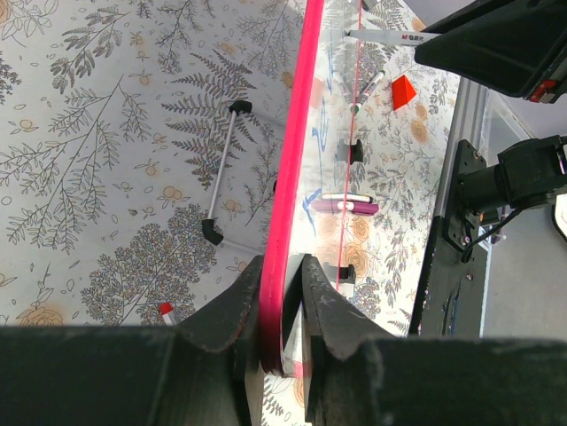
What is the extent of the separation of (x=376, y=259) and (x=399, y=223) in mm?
71

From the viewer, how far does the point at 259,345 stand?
0.10 m

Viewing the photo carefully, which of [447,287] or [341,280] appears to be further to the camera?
[447,287]

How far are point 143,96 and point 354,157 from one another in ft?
0.82

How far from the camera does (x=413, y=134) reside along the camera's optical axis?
1.879ft

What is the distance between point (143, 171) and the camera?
1.090 feet

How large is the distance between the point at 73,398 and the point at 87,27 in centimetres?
38.7

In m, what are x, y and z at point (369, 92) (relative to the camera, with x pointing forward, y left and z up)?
(0.536, -0.122, 0.169)

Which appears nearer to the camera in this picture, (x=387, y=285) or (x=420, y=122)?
(x=387, y=285)

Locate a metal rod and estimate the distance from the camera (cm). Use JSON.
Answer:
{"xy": [221, 169], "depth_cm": 37.0}

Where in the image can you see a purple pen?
[345,206]

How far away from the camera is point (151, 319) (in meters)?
0.30

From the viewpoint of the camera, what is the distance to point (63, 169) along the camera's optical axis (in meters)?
0.30

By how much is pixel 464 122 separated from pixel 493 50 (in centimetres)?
45.2

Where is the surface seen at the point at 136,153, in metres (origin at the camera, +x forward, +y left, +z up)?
(0.333, 0.127, 0.052)

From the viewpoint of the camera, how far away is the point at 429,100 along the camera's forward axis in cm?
62.3

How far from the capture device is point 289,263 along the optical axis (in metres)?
0.11

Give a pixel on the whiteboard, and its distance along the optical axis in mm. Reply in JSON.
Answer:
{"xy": [300, 115], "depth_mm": 116}

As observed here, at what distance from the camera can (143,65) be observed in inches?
14.04

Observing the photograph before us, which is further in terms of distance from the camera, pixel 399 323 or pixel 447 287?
pixel 447 287
